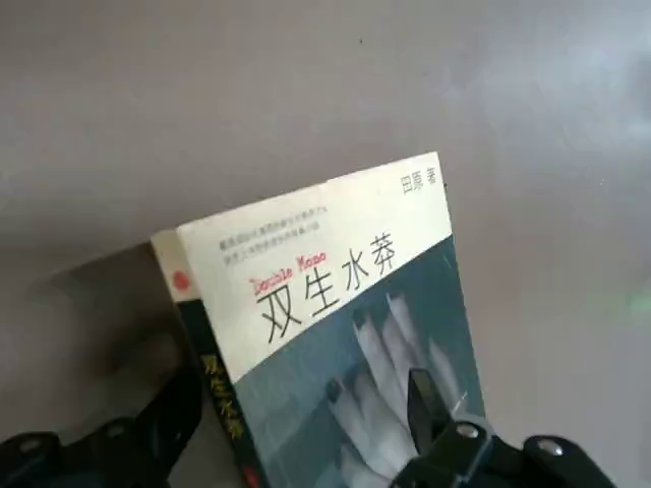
In the gripper's own frame, what is the left/right and up/down move toward the book, in centimeters? right by 0.4cm / up by 3.5cm
i need the depth for the book
Answer in centimeters. 15.1cm
